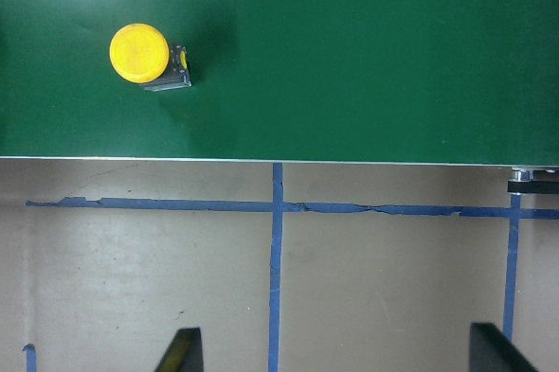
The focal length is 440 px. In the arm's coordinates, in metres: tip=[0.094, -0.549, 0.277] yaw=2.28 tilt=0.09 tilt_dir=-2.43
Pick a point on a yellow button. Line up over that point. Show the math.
Yellow button: at (139, 52)
Spot straight below the gripper: (313, 233)
Offset right in the image: about -0.123 m
Offset up in the image: about 0.147 m
Image right, in the arm's axes = (cos(yaw), sin(yaw)) = (cos(2.28), sin(2.28)) = (-0.651, 0.759)
Image up, in the arm's axes = (-sin(yaw), cos(yaw)) = (-0.759, -0.651)
Move = offset right * image right + offset up * image up = -0.123 * (-0.651, 0.759) + 0.147 * (-0.759, -0.651) = (-0.031, -0.189) m
New position = tip + move = (0.094, -0.549) + (-0.031, -0.189) = (0.063, -0.738) m
Length of the move = sqrt((-0.031)^2 + (-0.189)^2) = 0.192 m
Lined up to begin with (within 0.02 m)? 0.192 >= 0.02, so no
